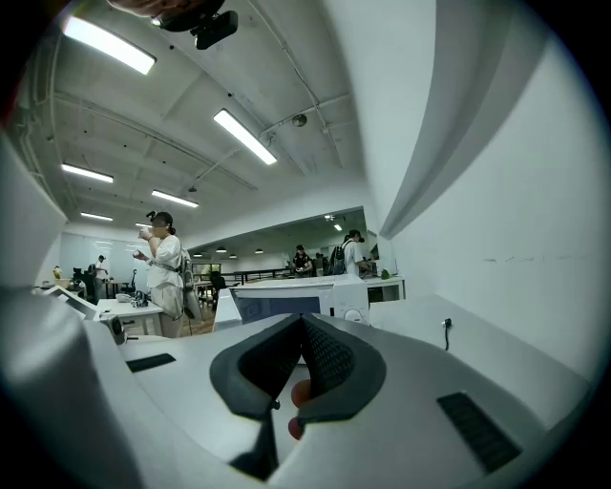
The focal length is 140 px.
Input: Measured from the camera, is the point at (334,163) farther than the microwave at (285,298)?
Options: Yes | No
Output: Yes
Input: depth of the point at (308,125)
Options: 1.96 meters | 1.03 meters | 3.72 meters
Output: 1.96 meters
Input: Less than 5 meters between the lens and the point at (269,138)?
Options: No | Yes
Output: Yes
Input: The microwave at (285,298) to the point at (308,125), how far?
Options: 2.56 meters | 4.39 meters
Output: 2.56 meters
Input: Compared to the point at (414,196), how much farther from the lens is the point at (384,186)?
Options: 0.10 meters | 0.34 meters | 0.22 meters | 0.15 meters
Output: 0.34 meters
